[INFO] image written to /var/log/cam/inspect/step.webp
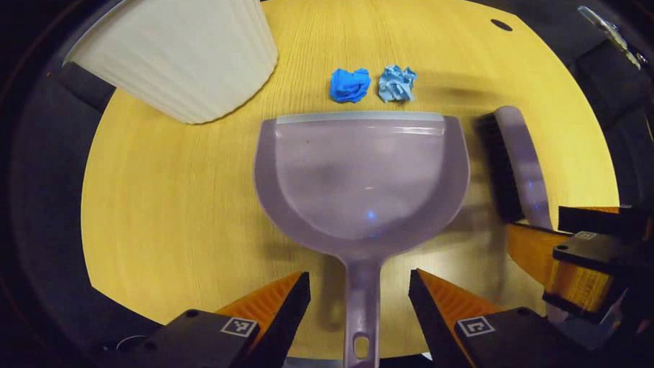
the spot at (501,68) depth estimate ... 0.272 m
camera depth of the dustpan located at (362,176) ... 0.243 m
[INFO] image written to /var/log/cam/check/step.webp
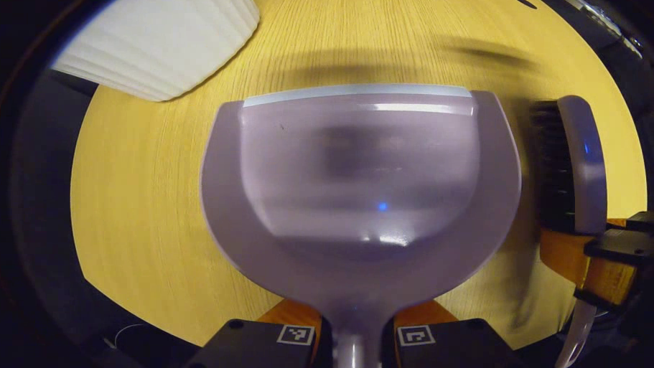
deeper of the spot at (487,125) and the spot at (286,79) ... the spot at (286,79)
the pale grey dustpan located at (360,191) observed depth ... 0.143 m
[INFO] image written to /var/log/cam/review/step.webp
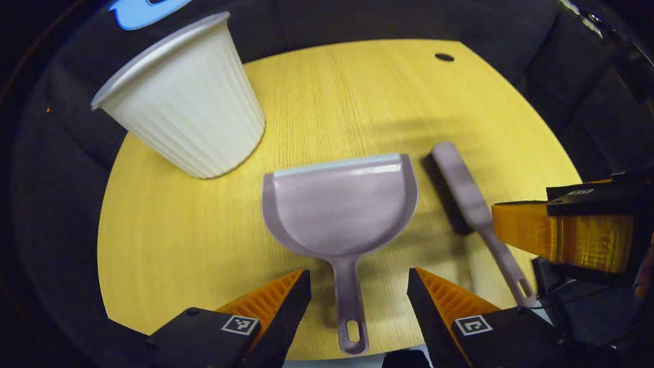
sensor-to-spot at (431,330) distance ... 0.081 m
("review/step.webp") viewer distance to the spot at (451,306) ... 0.084 m
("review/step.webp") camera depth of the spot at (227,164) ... 0.240 m
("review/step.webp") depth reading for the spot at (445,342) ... 0.061 m
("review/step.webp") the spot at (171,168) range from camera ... 0.283 m
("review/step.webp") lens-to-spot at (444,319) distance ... 0.074 m
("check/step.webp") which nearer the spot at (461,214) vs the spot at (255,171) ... the spot at (461,214)
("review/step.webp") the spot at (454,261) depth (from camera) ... 0.169 m
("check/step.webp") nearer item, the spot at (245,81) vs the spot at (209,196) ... the spot at (209,196)
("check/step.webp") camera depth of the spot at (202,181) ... 0.132 m
